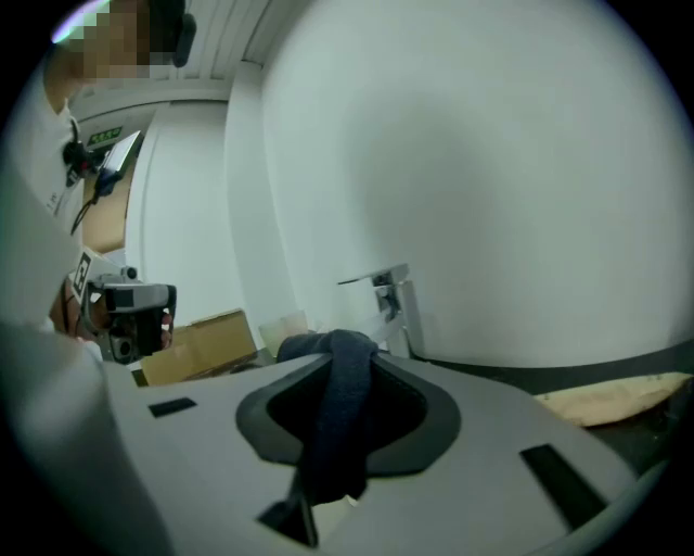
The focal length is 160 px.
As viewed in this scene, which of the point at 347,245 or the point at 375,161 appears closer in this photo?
the point at 375,161

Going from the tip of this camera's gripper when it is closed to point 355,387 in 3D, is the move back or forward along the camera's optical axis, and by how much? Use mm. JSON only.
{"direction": "back", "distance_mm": 19}

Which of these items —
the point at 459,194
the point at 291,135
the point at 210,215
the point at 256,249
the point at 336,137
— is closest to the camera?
the point at 459,194

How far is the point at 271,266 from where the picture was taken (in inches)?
25.34

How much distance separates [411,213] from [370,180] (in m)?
0.11

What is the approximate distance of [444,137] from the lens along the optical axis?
17.6 centimetres

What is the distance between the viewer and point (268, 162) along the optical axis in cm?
65.3

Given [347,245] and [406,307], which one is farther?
[347,245]

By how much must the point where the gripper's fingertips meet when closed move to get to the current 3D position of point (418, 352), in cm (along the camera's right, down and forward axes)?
(11.0, 6.2, 11.2)

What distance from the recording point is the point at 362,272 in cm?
36.3

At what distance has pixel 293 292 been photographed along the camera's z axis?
681 millimetres

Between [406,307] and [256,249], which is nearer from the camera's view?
[406,307]

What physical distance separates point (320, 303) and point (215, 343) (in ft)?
2.28

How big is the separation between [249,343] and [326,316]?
2.018ft

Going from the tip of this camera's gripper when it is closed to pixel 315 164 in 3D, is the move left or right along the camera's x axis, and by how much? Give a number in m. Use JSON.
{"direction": "left", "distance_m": 0.089}

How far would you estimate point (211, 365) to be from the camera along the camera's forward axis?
0.66m

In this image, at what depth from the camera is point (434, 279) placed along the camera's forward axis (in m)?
0.25

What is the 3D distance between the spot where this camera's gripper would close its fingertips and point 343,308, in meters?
0.34

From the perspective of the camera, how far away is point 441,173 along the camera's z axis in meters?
0.20

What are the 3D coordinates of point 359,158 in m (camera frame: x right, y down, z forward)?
(0.023, -0.243, 0.298)

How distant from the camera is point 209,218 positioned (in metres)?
0.76

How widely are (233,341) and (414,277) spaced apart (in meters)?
0.96

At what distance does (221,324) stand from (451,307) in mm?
1011

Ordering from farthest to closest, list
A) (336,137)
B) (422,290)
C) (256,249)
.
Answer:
(256,249) → (336,137) → (422,290)

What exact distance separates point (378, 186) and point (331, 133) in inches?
8.81

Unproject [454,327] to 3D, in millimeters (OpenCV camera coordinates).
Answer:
(173, 86, 232)

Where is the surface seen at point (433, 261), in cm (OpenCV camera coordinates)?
(13.4, -2.1, 24.1)
